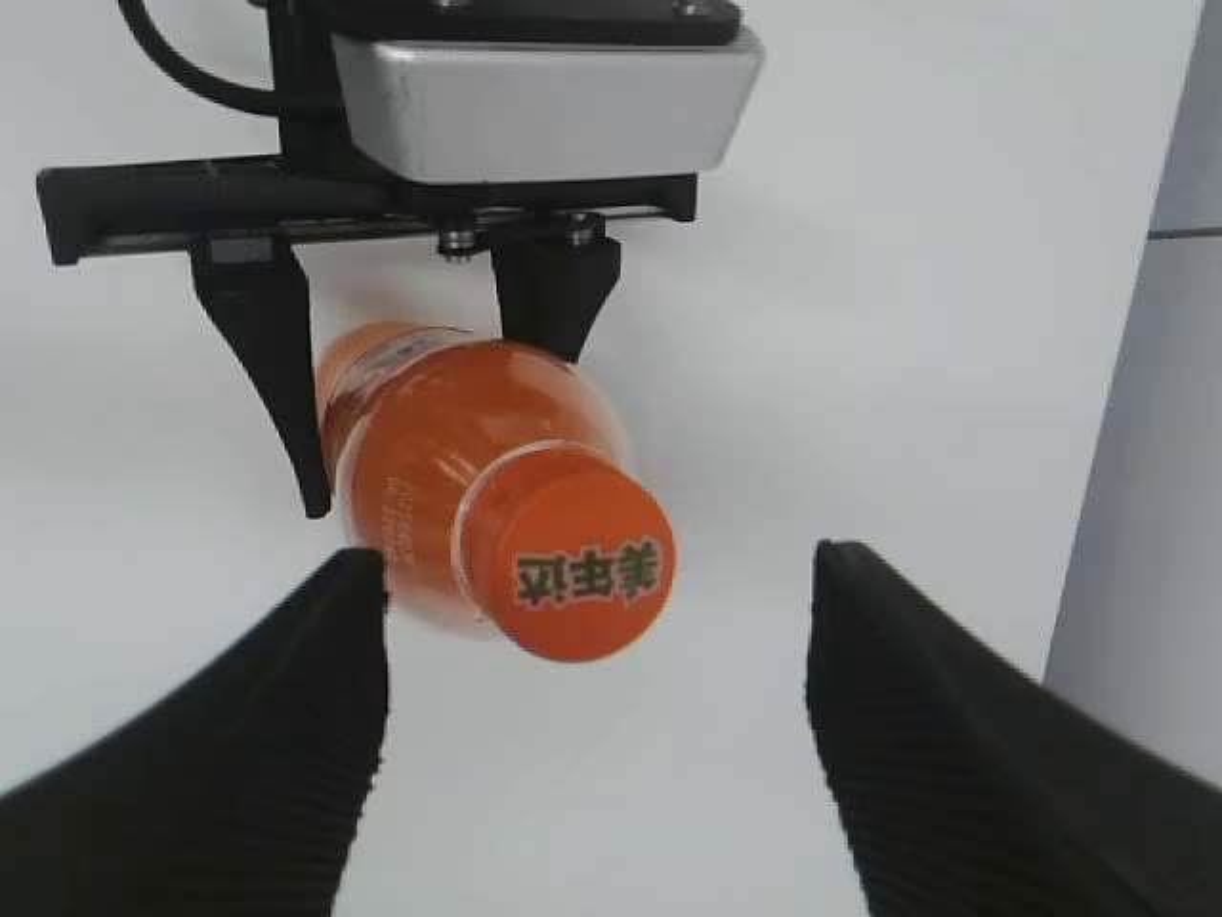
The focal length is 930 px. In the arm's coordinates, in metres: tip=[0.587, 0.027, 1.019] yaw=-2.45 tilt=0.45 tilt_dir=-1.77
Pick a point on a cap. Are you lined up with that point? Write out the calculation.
Cap: pixel (569, 558)
Spot straight below the gripper: (570, 587)
Gap right in the image ≈ 0.000 m
Gap up in the image ≈ 0.004 m
Image right, in the arm's axes = (cos(yaw), sin(yaw)) = (cos(-2.45), sin(-2.45)) = (-0.770, -0.638)
Image up, in the arm's axes = (-sin(yaw), cos(yaw)) = (0.638, -0.770)
Move = gap right * image right + gap up * image up = 0.000 * (-0.770, -0.638) + 0.004 * (0.638, -0.770) = (0.003, -0.003) m
Goal = tip + move = (0.587, 0.027) + (0.003, -0.003) = (0.590, 0.024) m
Distance to move = sqrt(0.003^2 + (-0.003)^2) = 0.004 m
Lined up (within 0.02 m)? 0.004 < 0.02, so yes
